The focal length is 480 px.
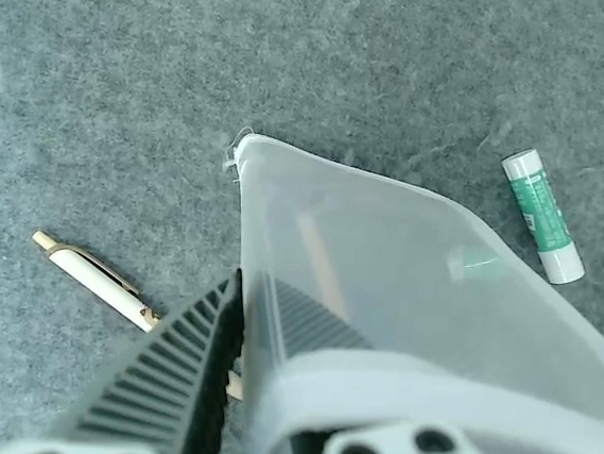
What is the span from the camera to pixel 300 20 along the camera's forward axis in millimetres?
252

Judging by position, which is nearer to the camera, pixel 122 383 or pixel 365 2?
pixel 122 383

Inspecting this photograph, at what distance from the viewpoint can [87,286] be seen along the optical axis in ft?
0.78

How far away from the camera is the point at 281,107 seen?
25.3 cm

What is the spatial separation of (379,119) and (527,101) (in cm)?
8.1

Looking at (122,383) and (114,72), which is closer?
(122,383)

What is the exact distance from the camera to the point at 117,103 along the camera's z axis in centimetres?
24.4

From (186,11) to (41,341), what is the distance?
0.18 metres

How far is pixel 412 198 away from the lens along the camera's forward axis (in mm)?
260

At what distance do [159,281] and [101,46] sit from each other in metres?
0.12

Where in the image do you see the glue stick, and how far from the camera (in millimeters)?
(542, 216), 265 millimeters

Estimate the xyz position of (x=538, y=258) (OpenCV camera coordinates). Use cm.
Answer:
(13.2, 1.8, 27.0)

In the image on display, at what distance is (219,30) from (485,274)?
190 mm

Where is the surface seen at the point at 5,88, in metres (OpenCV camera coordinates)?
(-0.148, -0.069, 0.239)

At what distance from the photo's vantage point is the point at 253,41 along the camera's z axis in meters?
0.25

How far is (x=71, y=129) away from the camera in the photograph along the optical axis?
0.24 metres

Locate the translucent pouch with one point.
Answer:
(401, 264)

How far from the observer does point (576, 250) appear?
27.0 cm
